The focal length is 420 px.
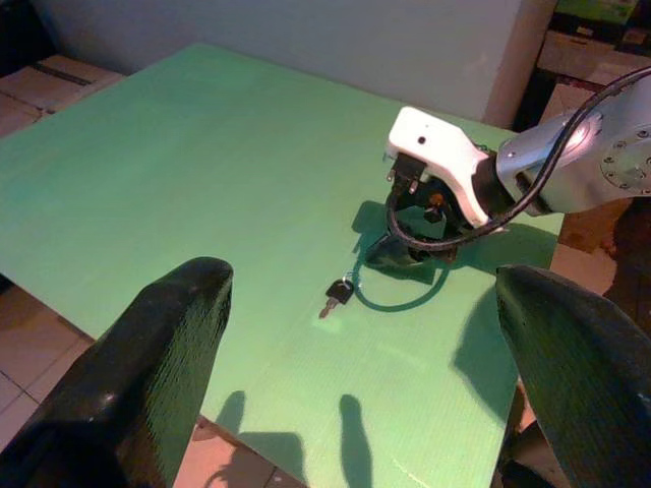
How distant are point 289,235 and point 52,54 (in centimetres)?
80.1

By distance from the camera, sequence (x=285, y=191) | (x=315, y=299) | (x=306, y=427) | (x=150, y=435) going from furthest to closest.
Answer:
(x=285, y=191) → (x=315, y=299) → (x=306, y=427) → (x=150, y=435)

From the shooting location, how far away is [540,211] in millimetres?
291

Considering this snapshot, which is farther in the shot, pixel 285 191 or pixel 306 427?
pixel 285 191

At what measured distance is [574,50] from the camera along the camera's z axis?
2.862 ft

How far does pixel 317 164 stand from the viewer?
0.476 metres

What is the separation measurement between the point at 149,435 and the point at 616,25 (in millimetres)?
1077

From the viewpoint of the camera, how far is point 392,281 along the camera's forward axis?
1.218 feet

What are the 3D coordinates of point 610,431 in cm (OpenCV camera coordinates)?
(4.2, 2.8, 6.3)

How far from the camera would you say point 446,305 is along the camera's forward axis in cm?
35.6

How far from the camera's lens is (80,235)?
39.5 cm

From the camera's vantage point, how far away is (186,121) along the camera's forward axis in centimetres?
52.4

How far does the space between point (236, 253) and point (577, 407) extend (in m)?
0.342

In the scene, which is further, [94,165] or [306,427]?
[94,165]

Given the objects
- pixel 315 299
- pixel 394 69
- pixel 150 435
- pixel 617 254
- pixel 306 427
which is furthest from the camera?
pixel 617 254

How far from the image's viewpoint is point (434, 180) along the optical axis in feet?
1.016

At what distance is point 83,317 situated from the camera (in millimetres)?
338

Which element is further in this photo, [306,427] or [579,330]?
[306,427]

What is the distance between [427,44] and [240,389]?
0.450 metres

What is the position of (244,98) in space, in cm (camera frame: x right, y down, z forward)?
(-11.8, -20.6, 56.4)

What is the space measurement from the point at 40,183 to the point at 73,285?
0.158m

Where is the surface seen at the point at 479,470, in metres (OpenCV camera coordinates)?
(0.099, 0.148, 0.275)

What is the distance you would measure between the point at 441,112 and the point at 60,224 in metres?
0.474
